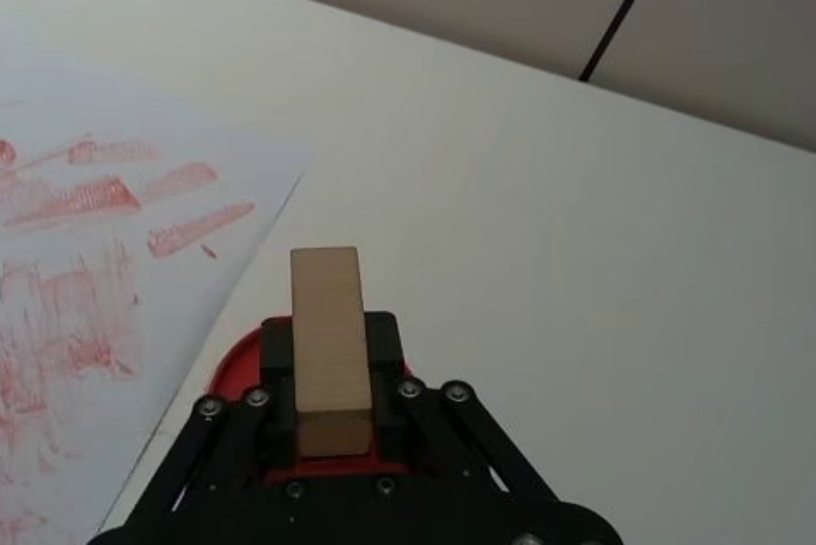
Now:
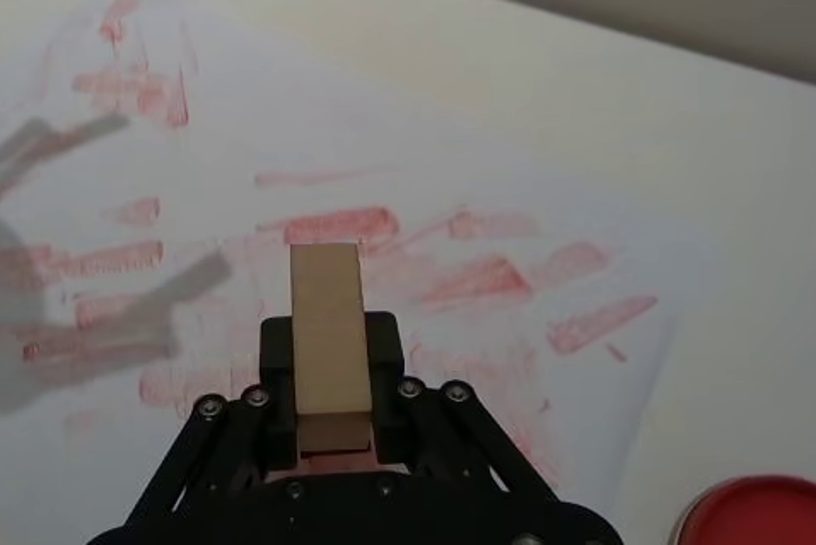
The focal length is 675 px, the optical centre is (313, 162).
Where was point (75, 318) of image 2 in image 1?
out of view
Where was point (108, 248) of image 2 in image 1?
out of view
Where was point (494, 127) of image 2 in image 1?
[129, 68]
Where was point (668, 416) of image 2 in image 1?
[249, 300]
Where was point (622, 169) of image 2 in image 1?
[243, 102]
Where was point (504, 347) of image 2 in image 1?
[104, 255]
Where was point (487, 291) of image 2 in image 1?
[95, 207]
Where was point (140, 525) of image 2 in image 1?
on the gripper
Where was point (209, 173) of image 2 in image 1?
out of view
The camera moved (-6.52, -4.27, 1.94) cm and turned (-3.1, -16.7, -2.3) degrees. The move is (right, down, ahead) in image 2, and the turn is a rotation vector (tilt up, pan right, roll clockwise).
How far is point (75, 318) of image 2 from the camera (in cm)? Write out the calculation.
In image 1: out of view, so can't triangulate
Depth by eye ≈ 22.8 cm
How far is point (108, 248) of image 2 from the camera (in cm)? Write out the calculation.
In image 1: out of view, so can't triangulate
Depth by eye ≈ 24.5 cm
